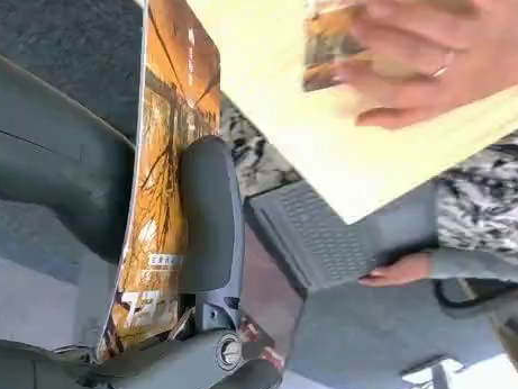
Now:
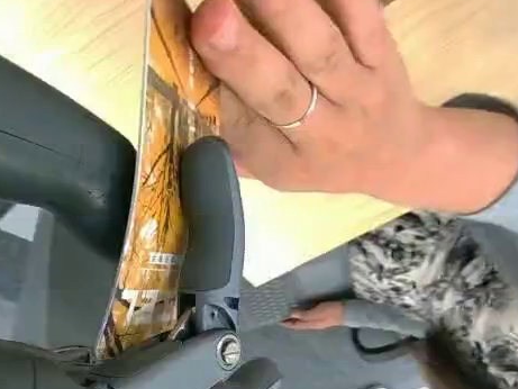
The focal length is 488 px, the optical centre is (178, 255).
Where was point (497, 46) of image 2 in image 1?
out of view
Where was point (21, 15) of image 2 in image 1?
out of view
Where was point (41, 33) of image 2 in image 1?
out of view
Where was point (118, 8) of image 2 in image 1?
out of view
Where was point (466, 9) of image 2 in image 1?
out of view
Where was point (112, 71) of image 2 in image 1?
out of view
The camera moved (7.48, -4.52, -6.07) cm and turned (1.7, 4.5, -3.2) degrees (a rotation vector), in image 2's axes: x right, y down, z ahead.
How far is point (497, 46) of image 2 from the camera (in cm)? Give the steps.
In image 1: out of view, so can't triangulate
Depth by eye ≈ 36.9 cm
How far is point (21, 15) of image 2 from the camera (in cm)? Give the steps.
In image 1: out of view, so can't triangulate
Depth by eye ≈ 28.7 cm
